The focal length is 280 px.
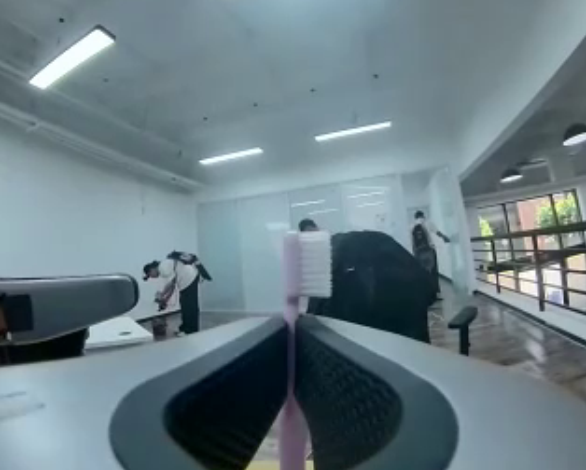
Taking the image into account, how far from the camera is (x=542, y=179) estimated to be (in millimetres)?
3767

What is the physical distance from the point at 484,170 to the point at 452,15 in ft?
8.36

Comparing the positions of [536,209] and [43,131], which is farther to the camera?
[536,209]

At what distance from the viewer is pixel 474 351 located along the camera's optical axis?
6.982 ft

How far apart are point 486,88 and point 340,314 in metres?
2.97

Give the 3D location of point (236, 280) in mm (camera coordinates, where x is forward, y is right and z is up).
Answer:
(4988, -1002, -820)

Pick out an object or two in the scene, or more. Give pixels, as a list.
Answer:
- pink toothbrush (288, 461)

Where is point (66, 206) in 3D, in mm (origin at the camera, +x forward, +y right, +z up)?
(3395, -3229, 304)

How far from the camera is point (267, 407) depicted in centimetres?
9.9

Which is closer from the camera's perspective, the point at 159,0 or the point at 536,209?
the point at 159,0

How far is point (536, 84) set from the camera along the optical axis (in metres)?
1.59

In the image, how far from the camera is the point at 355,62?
316.0 cm

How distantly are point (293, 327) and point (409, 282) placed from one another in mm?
940

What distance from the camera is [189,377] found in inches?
2.78

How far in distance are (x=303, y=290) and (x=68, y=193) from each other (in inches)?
184.00

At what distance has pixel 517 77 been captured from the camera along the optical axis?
1797 millimetres

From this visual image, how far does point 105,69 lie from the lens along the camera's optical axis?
9.208ft

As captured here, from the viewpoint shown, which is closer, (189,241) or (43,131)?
(43,131)
